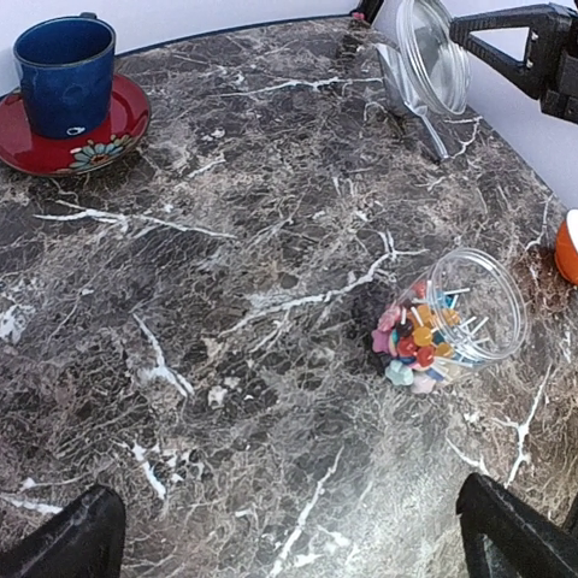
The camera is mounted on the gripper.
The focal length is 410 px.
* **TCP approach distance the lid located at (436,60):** 24.9 cm
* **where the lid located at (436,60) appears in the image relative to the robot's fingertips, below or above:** above
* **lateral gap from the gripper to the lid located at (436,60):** 11.1 cm to the right
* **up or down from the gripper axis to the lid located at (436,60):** up
